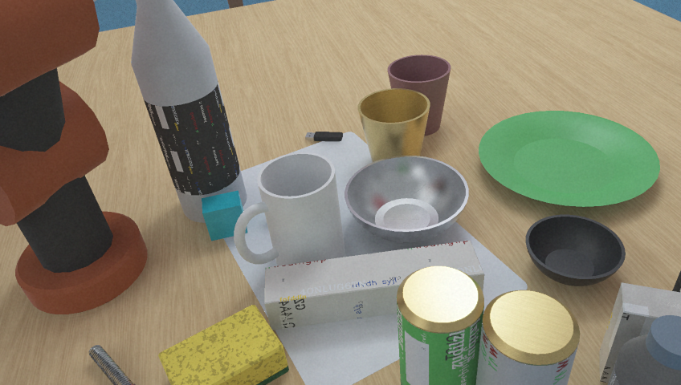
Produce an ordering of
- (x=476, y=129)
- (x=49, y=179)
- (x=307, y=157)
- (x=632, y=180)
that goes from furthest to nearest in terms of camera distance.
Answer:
(x=476, y=129)
(x=632, y=180)
(x=307, y=157)
(x=49, y=179)

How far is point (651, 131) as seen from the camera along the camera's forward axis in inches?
26.73

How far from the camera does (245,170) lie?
27.35 inches

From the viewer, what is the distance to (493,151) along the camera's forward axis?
2.142ft

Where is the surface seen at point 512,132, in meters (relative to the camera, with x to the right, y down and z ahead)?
(0.215, -0.075, 0.683)

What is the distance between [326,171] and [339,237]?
0.07 meters

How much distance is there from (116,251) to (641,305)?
0.46 meters

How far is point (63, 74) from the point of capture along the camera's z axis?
99.2 cm

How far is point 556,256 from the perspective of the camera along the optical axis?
52.4 cm

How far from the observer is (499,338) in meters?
0.30

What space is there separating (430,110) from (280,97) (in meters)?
0.26

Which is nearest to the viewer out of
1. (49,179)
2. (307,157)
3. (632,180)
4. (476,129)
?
(49,179)

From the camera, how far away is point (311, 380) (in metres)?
0.45

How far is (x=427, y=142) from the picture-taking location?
27.81 inches

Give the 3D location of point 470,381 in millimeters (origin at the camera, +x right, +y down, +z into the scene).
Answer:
(85, 124, 358)

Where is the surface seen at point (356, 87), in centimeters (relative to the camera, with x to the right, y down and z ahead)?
(2.4, -16.2, 84.4)

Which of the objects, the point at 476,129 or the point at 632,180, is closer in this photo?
the point at 632,180

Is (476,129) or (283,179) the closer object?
(283,179)

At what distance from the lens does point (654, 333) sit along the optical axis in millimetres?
324

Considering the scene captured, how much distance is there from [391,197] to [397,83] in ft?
0.50

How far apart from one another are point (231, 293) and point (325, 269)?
0.341 ft

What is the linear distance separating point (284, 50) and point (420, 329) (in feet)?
2.48
